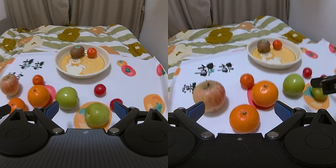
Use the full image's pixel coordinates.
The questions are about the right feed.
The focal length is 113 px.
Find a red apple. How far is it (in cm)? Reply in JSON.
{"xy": [209, 95], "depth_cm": 20.6}
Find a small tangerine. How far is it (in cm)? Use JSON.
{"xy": [247, 81], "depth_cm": 27.1}
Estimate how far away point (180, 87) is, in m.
0.310
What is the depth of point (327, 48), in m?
0.405
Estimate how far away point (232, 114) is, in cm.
19.6
